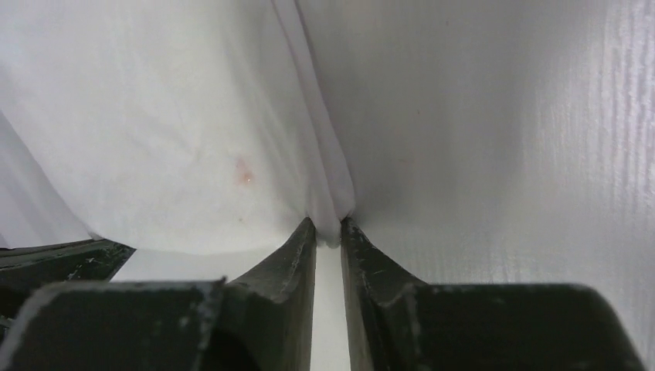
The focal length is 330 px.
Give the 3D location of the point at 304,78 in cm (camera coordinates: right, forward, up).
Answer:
(-0.9, 12.2, 4.0)

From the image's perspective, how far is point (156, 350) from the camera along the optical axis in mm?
31

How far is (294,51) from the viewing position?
0.389ft

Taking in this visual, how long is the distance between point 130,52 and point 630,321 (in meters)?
0.230

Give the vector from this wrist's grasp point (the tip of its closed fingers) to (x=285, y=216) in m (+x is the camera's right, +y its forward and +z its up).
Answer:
(-0.020, 0.002, 0.004)

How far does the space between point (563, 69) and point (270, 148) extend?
0.337 feet

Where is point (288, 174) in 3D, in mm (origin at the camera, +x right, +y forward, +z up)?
(-18, 141, 5)

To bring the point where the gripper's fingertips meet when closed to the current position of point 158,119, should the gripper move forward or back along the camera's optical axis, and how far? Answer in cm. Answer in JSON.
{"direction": "forward", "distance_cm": 2.0}

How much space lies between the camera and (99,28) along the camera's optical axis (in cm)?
16.7

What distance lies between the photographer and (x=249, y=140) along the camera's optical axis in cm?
14.3

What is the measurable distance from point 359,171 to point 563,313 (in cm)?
10.2

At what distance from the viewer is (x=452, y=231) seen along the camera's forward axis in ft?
0.406

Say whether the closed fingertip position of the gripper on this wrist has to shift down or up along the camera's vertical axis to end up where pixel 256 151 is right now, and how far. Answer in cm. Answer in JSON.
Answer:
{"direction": "up", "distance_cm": 3.2}

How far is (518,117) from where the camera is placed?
0.319 ft

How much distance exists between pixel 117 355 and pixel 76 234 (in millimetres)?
386

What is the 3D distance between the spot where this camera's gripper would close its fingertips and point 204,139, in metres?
0.072

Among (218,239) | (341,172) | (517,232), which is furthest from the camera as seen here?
(218,239)

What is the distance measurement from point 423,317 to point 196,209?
6.65 inches

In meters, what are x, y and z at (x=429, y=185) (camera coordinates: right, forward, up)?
(0.036, 0.121, 0.000)

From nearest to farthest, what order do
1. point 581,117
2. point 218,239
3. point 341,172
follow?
point 581,117 → point 341,172 → point 218,239

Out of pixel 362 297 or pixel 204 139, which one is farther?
pixel 204 139

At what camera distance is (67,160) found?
0.248 metres

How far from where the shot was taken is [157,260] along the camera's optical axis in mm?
257

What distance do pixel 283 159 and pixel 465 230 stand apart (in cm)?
7.6

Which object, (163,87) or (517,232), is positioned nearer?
(517,232)

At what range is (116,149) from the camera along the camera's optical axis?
205mm

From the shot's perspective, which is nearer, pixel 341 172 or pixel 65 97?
pixel 341 172
